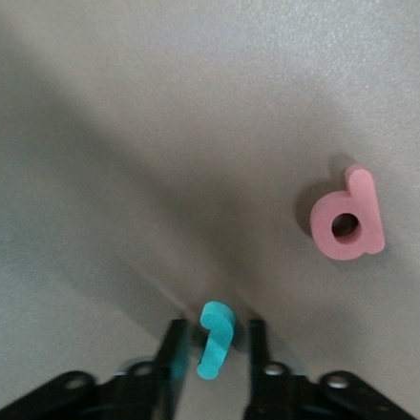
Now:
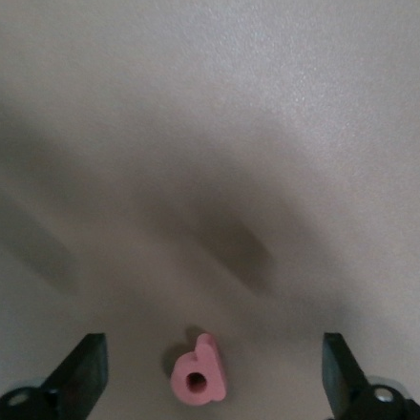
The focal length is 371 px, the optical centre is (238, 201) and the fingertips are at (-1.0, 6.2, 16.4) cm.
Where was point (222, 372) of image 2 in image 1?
[380, 214]
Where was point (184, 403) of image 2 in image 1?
[329, 257]
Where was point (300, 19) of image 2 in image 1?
out of view
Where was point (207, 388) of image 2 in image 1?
[361, 236]
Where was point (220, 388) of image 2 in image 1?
[379, 236]
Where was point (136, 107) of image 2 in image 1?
out of view
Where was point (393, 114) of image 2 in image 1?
out of view
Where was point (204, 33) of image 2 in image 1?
out of view
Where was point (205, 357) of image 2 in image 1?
[360, 191]
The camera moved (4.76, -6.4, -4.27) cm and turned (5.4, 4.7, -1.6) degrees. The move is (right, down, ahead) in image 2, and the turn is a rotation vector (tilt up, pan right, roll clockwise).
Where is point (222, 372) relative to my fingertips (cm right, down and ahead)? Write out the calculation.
In image 1: (380, 214)
Lens distortion: small
Corrected for the turn = (380, 214) rotated by (-5.4, -4.7, 1.6) degrees = (346, 252)
Parallax in x = 346 - 222 = 124 px
Pixels from centre = 346 - 238 = 108 px
Depth = (focal length * move right - pixels from centre * move ahead) / parallax = (371 * 4.76 - 108 * (-4.27)) / 124 = (1765.96 - (-461.16)) / 124 = 2227.12 / 124 = 18.0 cm
Right of the camera = (x - centre x) * depth / focal length = (222 - 238) * 18.0 / 371 = -0.8 cm
Down from the camera = (y - centre y) * depth / focal length = (372 - 201) * 18.0 / 371 = 8.3 cm
Offset = (right, down, depth) - fingertips = (-0.8, 8.3, 18.0) - (-1.0, 6.2, 16.4) = (0.2, 2.1, 1.6) cm
Between the fingers? no
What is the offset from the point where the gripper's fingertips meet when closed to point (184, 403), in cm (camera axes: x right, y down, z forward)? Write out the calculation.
In image 1: (329, 257)
Lens distortion: small
Corrected for the turn = (329, 257) rotated by (-5.4, -4.7, 1.6) degrees = (297, 294)
Parallax in x = 297 - 184 = 113 px
Pixels from centre = 297 - 238 = 59 px
Depth = (focal length * move right - pixels from centre * move ahead) / parallax = (371 * 4.76 - 59 * (-4.27)) / 113 = (1765.96 - (-251.93)) / 113 = 2017.89 / 113 = 17.9 cm
Right of the camera = (x - centre x) * depth / focal length = (184 - 238) * 17.9 / 371 = -2.6 cm
Down from the camera = (y - centre y) * depth / focal length = (403 - 201) * 17.9 / 371 = 9.7 cm
Offset = (right, down, depth) - fingertips = (-2.6, 9.7, 17.9) - (-1.0, 6.2, 16.4) = (-1.6, 3.5, 1.5) cm
Between the fingers? no
